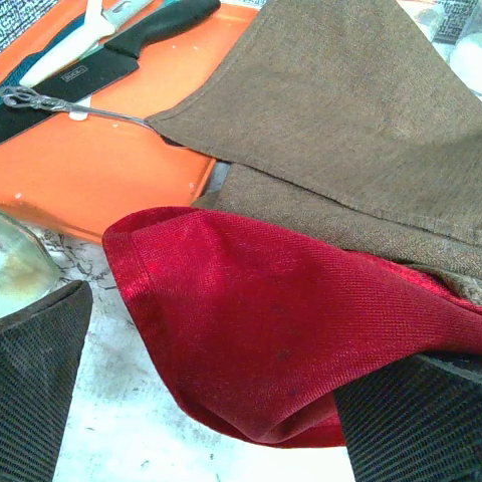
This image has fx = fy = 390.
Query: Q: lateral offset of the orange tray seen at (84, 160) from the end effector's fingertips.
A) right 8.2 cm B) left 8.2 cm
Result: B)
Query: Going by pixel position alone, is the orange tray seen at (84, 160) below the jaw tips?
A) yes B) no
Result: B)
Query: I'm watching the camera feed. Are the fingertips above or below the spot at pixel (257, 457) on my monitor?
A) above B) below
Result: A)
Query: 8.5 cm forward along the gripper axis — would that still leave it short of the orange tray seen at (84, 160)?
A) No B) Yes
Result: B)
